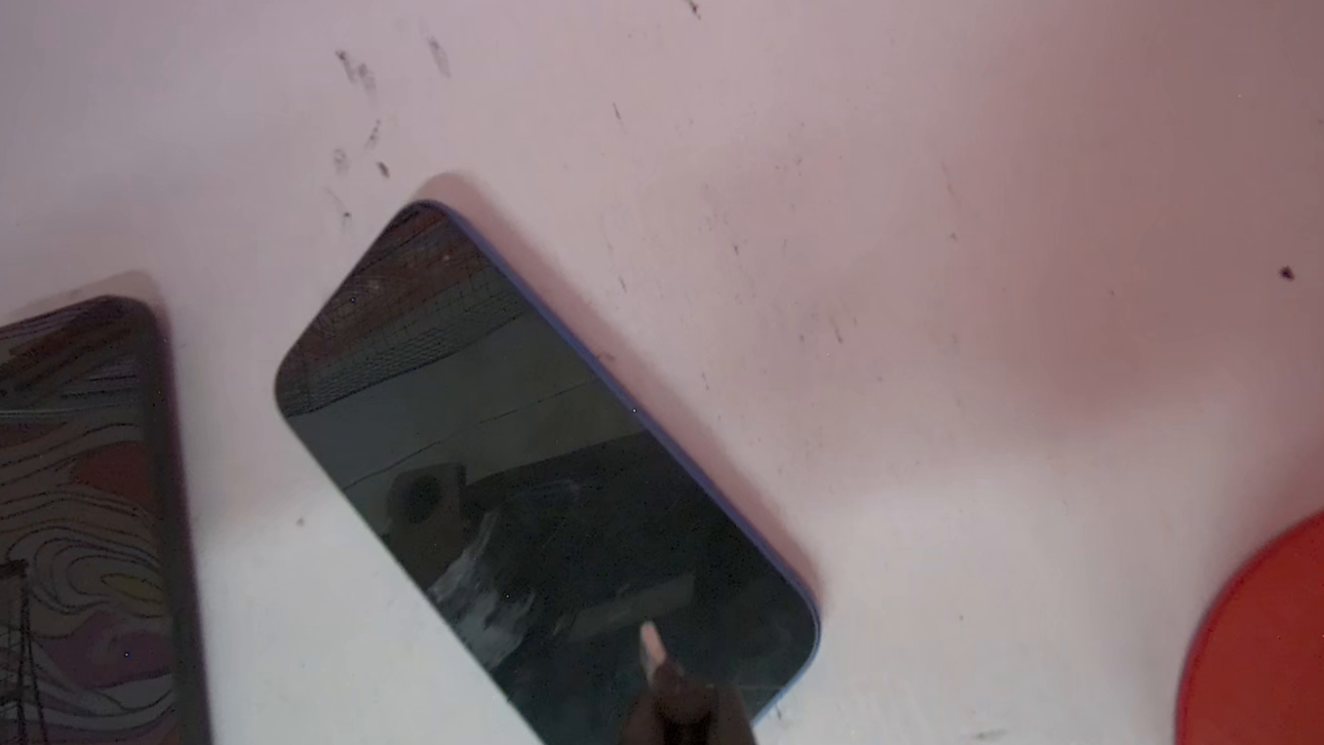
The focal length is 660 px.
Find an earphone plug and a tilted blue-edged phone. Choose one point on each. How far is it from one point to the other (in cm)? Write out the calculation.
Earphone plug: at (649, 642), depth ≈ 15.9 cm
Tilted blue-edged phone: at (537, 476), depth ≈ 17.1 cm
Difference across the image ≈ 4.6 cm
Depth difference = 17.1 − 15.9 = 1.2 cm
Total distance = √(difference across the image² + depth difference²) = √(4.6² + 1.2²) = 4.8 cm
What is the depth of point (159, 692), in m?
0.189
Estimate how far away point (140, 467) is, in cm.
19.6
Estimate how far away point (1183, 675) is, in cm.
13.9
